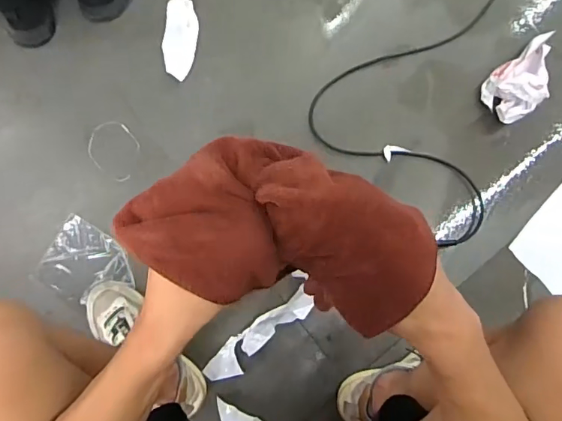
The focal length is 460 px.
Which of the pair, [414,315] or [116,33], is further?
[116,33]

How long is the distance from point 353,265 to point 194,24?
79.6 centimetres

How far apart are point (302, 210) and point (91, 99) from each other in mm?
760

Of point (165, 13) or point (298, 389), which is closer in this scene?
point (298, 389)

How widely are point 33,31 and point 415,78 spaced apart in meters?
0.755

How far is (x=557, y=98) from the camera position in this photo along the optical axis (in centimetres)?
97.7

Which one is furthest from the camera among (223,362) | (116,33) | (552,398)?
(116,33)

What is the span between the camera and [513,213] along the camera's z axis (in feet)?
2.925

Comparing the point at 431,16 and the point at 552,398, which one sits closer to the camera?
the point at 552,398

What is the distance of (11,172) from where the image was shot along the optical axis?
919mm

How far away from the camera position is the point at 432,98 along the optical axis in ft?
3.039

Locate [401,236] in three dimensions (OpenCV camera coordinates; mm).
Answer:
(80, 17, 303)

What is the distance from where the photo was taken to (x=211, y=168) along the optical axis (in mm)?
313

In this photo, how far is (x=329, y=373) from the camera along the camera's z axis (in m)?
0.873

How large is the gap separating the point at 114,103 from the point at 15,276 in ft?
1.219

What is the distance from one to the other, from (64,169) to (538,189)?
0.935 metres

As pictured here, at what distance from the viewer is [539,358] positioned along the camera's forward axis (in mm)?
388

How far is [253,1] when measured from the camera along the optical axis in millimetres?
963

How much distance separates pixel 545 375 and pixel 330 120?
64.6cm

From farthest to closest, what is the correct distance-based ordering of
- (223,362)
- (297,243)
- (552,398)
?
(223,362)
(552,398)
(297,243)

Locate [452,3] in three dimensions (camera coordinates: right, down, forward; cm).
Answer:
(36.8, -44.4, 97.2)

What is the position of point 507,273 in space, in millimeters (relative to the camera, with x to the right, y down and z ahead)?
(442, 122, 880)

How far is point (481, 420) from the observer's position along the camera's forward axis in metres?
0.333
